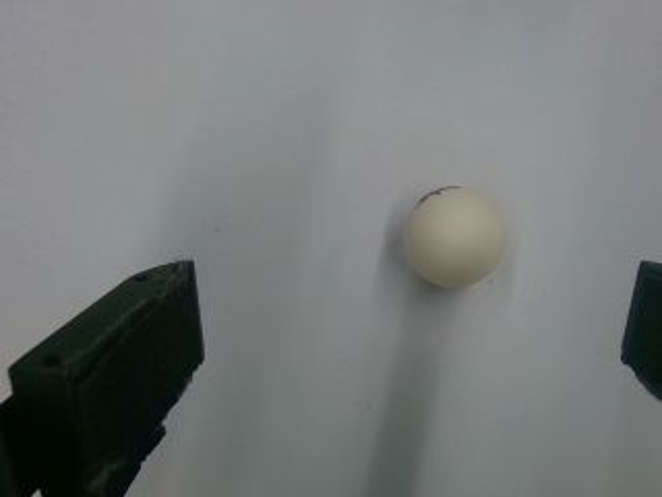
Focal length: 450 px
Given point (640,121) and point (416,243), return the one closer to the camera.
point (416,243)
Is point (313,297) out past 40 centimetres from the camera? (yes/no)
no
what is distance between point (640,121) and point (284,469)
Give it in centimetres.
approximately 22.1 centimetres
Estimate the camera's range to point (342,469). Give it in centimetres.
approximately 18.0 centimetres
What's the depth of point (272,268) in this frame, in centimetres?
approximately 20.7 centimetres
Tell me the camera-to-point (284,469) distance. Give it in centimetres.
approximately 18.4 centimetres
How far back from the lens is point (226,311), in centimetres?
approximately 20.5 centimetres
